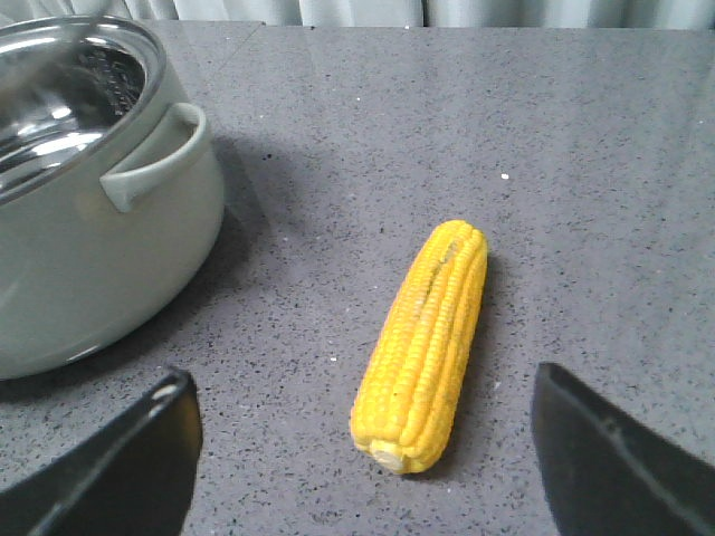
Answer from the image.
Tell me the width of the corn in the real world.
A: 48 millimeters B: 73 millimeters
A
